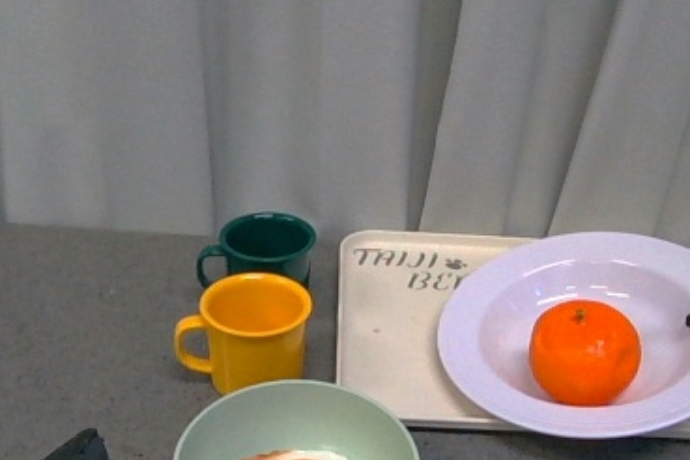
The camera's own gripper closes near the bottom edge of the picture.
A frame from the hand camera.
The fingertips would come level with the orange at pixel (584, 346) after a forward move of 35.6 cm.
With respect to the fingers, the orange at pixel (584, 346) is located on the right.
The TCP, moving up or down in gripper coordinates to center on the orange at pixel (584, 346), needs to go 20.4 cm down.
